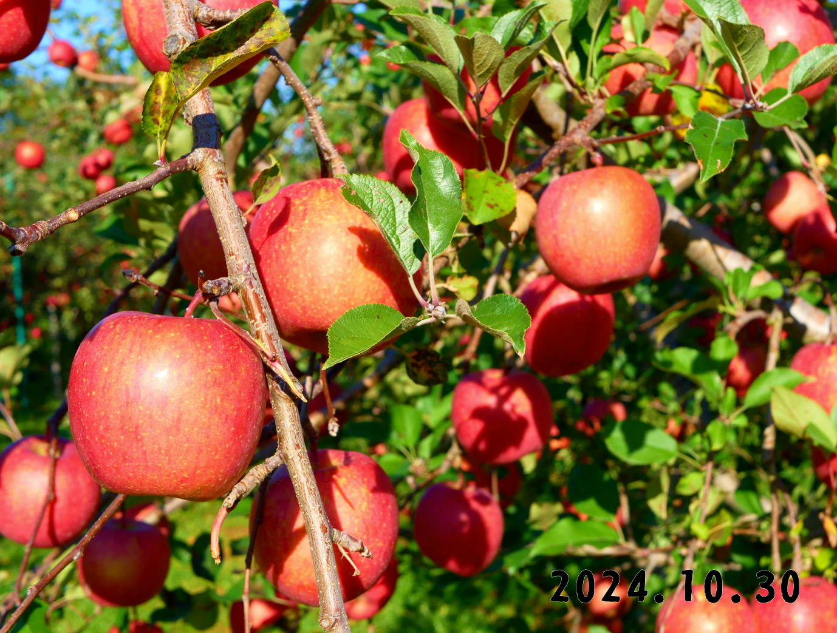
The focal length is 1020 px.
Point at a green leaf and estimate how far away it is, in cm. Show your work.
Position in the image: (433, 196)
Opposite edges: (405, 130), (442, 250)
Size in the image = √((442 - 405)² + (250 - 130)²) = 126 px
Actual size ≈ 6.0 cm
Depth = focal length × actual size / size in the image = 1020 × 6.0 / 126 = 48.6 cm
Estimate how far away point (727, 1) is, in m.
0.564
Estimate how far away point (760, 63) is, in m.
0.583
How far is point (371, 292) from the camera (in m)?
0.506
